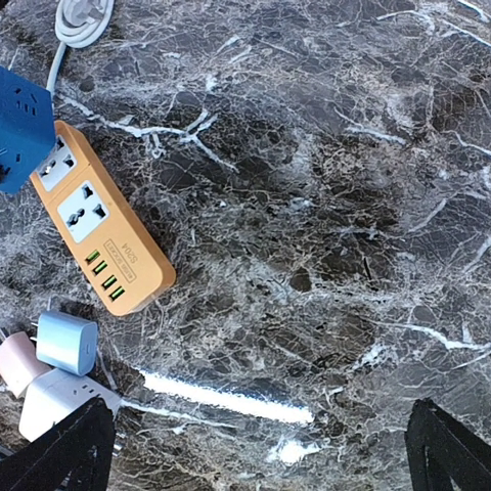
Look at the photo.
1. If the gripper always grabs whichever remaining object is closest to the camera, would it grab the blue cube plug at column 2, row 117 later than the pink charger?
no
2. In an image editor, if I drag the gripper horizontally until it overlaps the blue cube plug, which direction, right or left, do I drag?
left
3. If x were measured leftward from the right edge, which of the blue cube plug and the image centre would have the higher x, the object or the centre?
the object
